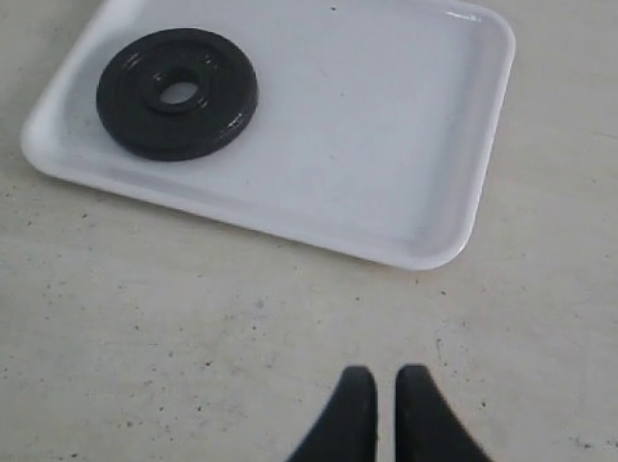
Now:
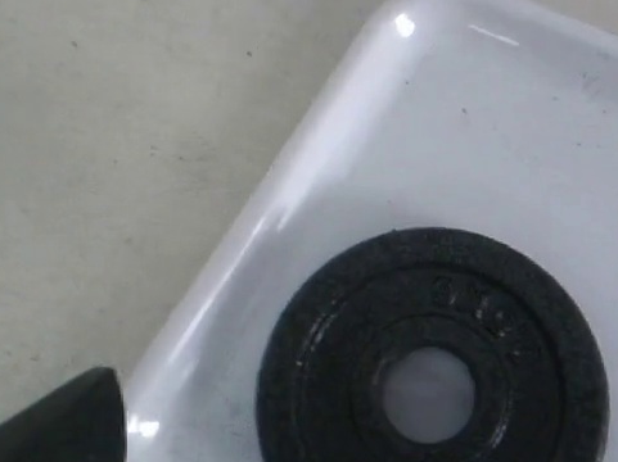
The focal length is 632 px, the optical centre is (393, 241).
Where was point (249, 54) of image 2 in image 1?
out of view
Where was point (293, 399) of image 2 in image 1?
[114, 98]
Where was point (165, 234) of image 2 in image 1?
[40, 62]
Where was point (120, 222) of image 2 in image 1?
[14, 61]
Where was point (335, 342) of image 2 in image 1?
[132, 74]
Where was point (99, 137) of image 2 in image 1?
out of view
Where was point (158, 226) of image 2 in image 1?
[36, 59]
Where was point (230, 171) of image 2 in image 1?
[71, 33]
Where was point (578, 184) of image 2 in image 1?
[245, 19]
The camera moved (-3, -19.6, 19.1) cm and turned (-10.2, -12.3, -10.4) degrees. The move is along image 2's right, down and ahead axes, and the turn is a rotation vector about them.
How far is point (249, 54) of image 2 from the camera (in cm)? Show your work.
Same point in image 1: out of view, so can't triangulate
Depth ≈ 20.0 cm
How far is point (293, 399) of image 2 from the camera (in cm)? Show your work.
Same point in image 1: (114, 98)
Lens distortion: small
Corrected for the turn = (114, 98) rotated by (10.2, 12.3, 10.4) degrees = (291, -50)
Disparity in y = -50 − 399 = -449 px
Pixels from centre = -50 − 241 = -291 px
Depth = (focal length × move down − pixels from centre × move ahead) ÷ disparity = (632 × (-19.6) − (-291) × 19.1) ÷ (-449) = (-12387.2 − (-5558.1)) ÷ (-449) = -6829.1 ÷ (-449) = 15.2 cm
